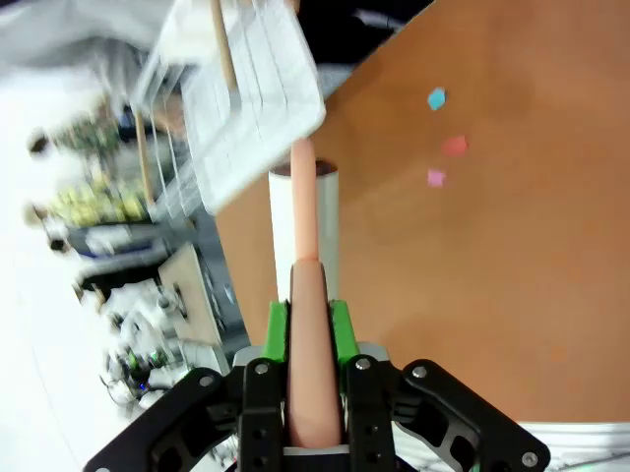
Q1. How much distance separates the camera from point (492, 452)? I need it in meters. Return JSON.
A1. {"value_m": 0.07}

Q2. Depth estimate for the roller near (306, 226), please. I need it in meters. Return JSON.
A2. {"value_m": 0.18}

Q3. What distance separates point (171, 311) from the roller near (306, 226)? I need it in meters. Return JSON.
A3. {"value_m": 2.12}

